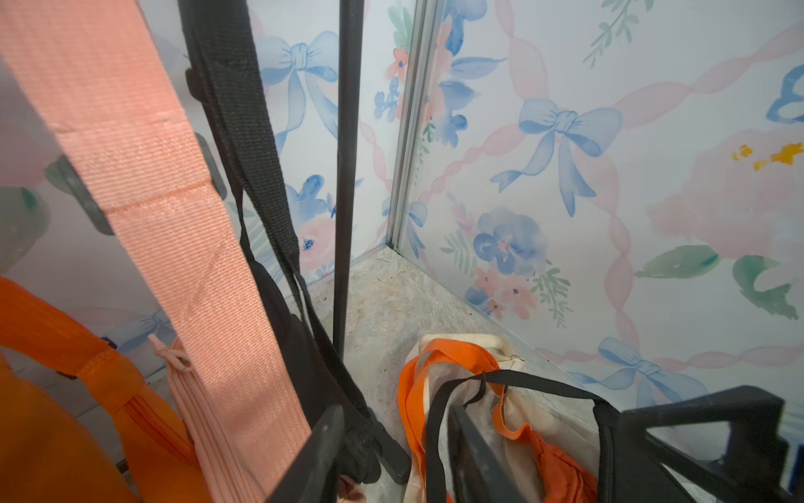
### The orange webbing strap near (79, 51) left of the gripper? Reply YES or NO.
YES

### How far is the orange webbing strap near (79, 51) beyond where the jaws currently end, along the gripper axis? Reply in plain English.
The remaining forward travel before the fingers are even with the orange webbing strap near (79, 51) is 4.3 centimetres.

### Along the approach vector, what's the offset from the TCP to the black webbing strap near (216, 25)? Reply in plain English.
In the gripper's forward direction, the gap from the tips to the black webbing strap near (216, 25) measures 8.2 centimetres.

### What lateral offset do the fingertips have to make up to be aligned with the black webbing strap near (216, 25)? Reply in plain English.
I need to move sideways to line up with the black webbing strap near (216, 25), and the move is 7.4 centimetres to the left.

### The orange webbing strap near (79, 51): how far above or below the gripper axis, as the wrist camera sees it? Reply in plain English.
The gripper-frame vertical offset from the gripper line to the orange webbing strap near (79, 51) comes out to 10.2 centimetres up.

